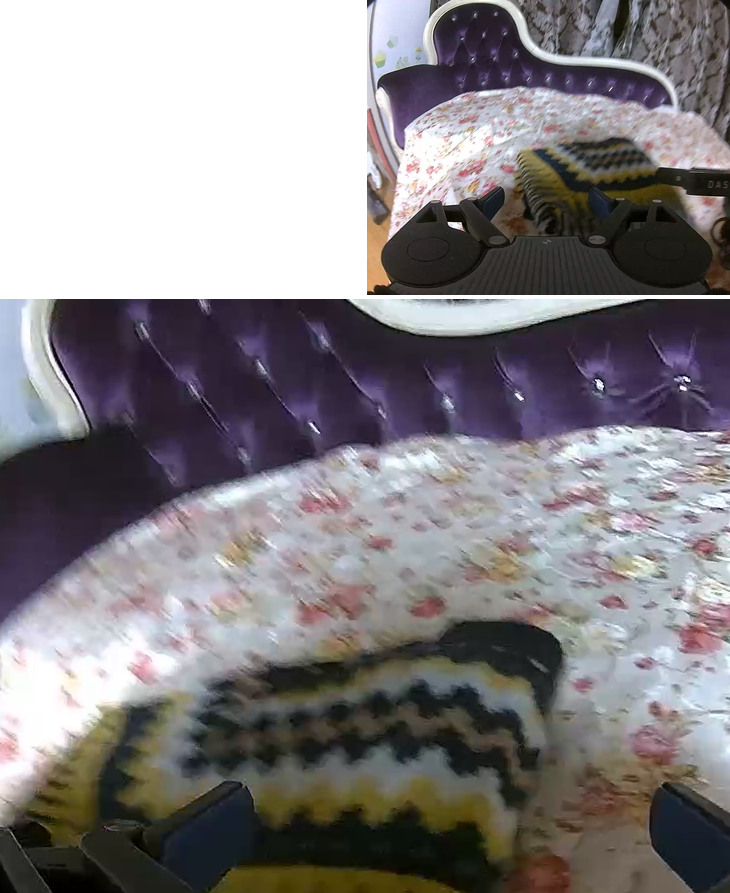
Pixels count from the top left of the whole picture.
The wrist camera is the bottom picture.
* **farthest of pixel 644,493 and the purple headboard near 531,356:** purple headboard near 531,356
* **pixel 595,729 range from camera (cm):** 24.2
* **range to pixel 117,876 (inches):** 2.8
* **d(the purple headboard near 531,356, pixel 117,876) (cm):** 67.4
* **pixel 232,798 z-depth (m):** 0.114
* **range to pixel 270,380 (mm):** 770
